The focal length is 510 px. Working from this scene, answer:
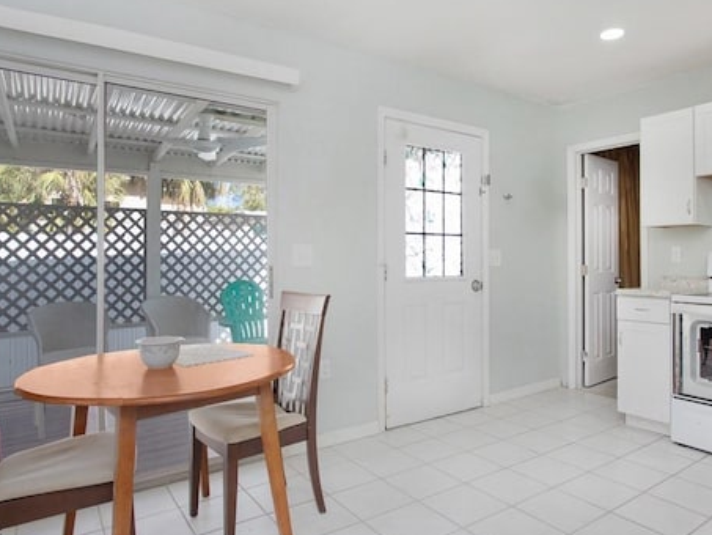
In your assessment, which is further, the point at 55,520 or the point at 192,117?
the point at 192,117

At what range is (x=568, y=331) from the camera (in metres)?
4.36

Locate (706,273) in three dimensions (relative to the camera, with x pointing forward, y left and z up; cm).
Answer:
(340, -251, -4)

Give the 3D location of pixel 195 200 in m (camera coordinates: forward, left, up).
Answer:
(2.89, 0.86, 0.37)

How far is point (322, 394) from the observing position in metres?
3.25

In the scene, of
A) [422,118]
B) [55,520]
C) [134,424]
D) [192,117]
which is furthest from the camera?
[422,118]

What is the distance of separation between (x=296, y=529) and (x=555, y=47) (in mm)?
3136

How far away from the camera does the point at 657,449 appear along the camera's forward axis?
2920 millimetres

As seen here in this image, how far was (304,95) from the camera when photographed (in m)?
3.16

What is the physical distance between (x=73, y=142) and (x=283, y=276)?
1.23m

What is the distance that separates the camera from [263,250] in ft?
10.1

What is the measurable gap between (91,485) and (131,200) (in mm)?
1482

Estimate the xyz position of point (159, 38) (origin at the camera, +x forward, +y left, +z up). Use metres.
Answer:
(2.73, 0.99, 1.17)

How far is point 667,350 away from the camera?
3.10 m

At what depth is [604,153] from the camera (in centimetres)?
457

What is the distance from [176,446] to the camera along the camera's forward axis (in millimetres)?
2919

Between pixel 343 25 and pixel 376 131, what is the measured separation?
69cm

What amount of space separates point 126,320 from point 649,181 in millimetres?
3450

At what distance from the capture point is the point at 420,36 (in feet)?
10.1

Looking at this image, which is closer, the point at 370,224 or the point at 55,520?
the point at 55,520

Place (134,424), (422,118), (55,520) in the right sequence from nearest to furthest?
(134,424)
(55,520)
(422,118)

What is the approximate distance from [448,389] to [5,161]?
296 cm

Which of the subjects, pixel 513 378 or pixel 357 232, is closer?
pixel 357 232
